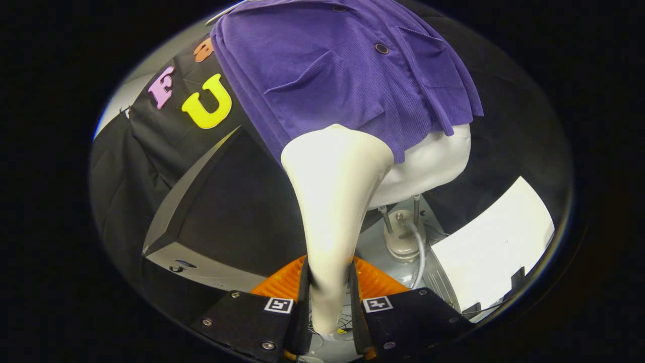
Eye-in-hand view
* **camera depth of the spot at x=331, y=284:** 10.9 cm
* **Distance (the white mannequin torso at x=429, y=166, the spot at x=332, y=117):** 21.1 cm
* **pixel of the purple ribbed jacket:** x=342, y=75
